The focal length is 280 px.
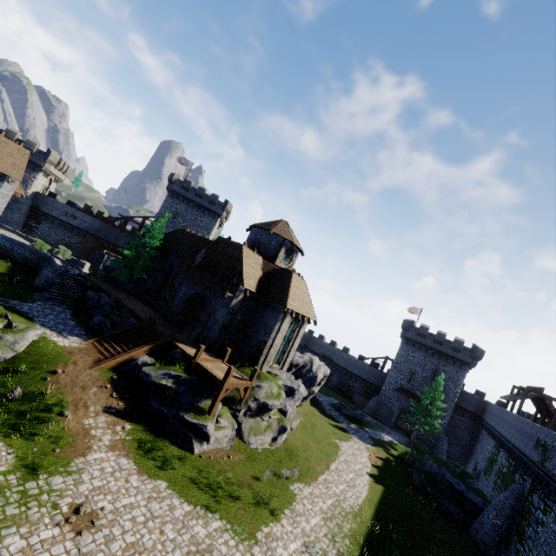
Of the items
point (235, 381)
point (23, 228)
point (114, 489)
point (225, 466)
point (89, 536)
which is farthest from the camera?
point (23, 228)

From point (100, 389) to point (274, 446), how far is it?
12.4m

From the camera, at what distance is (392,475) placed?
26.3 meters

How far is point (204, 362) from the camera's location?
1955 centimetres

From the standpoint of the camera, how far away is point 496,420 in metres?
33.3

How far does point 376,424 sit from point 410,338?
14.9 m

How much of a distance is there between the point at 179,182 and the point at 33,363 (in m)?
40.1

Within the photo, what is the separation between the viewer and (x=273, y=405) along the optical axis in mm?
20641

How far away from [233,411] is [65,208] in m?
47.0

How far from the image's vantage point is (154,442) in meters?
15.3

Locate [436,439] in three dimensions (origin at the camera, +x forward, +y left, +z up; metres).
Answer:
(41.59, -23.72, -24.11)

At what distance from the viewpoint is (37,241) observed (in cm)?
2827

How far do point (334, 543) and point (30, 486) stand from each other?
46.5ft

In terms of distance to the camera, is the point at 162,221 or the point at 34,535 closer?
the point at 34,535

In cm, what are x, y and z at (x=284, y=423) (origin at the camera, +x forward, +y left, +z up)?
(2145, -50, -1123)

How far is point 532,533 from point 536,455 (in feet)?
16.0

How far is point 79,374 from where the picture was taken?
15.9m

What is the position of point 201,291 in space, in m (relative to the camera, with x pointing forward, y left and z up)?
(24.05, 6.65, -1.16)

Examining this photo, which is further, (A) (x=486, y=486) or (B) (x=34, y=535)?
(A) (x=486, y=486)

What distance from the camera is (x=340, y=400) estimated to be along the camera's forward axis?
147 ft

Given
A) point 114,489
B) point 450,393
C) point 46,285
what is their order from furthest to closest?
point 450,393, point 46,285, point 114,489

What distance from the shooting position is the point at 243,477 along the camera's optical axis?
15766 millimetres

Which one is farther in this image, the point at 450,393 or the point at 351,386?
the point at 351,386
